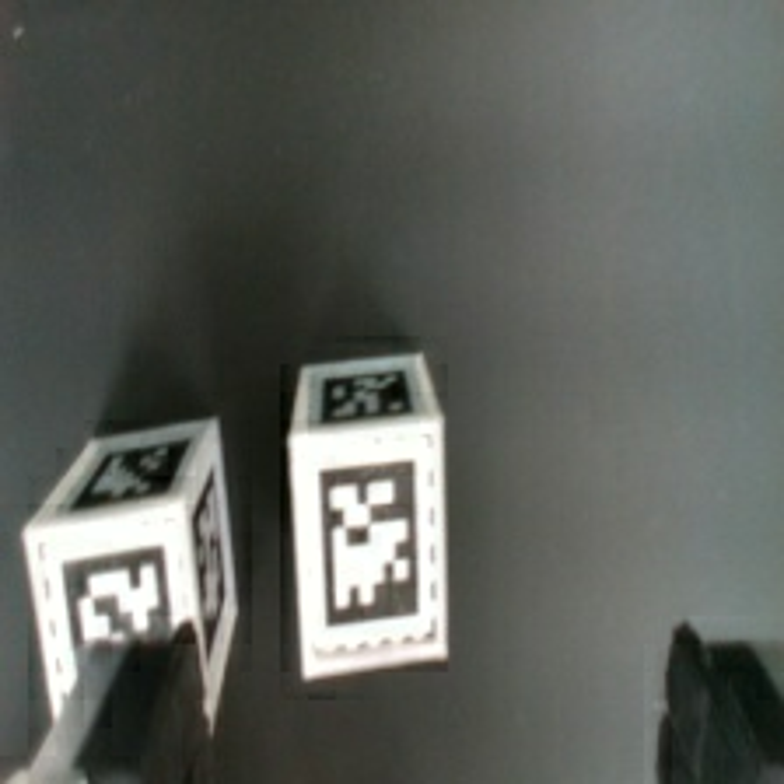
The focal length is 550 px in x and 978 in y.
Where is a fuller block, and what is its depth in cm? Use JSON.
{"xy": [365, 439], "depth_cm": 10.9}
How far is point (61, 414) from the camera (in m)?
0.132
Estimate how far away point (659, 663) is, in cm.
15.9
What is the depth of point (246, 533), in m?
0.141
